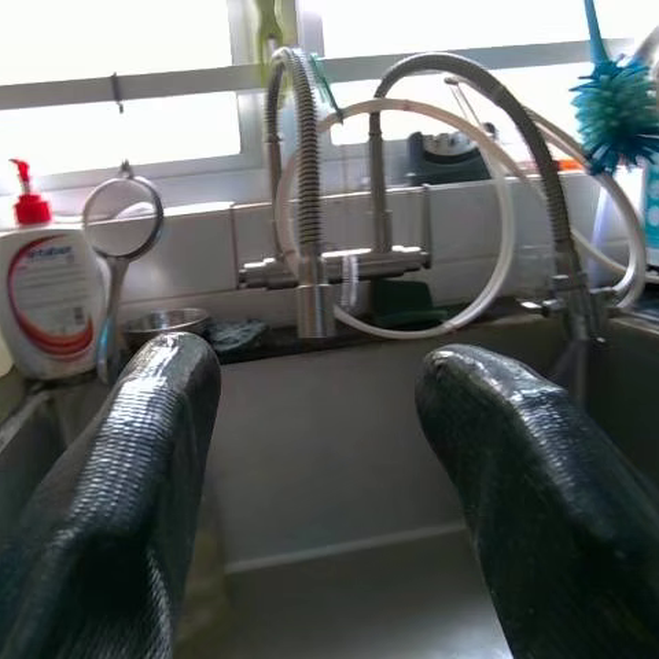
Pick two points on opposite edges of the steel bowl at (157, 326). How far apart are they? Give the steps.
True size ~ 8.2 cm
Edge pixels: (125, 334), (208, 315)
Size in pixels = sqrt((208 - 125)**2 + (334 - 315)**2) = 85 px
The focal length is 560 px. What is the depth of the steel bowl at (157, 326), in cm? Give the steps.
Distance from the camera = focal length * true size / size in pixels = 560 * 8.2 / 85 = 54.0 cm
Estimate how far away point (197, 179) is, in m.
0.638
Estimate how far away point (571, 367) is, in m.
0.578
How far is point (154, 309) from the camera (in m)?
0.559
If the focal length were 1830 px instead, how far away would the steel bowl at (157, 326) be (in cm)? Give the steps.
Distance from the camera = focal length * true size / size in pixels = 1830 * 8.2 / 85 = 176.5 cm
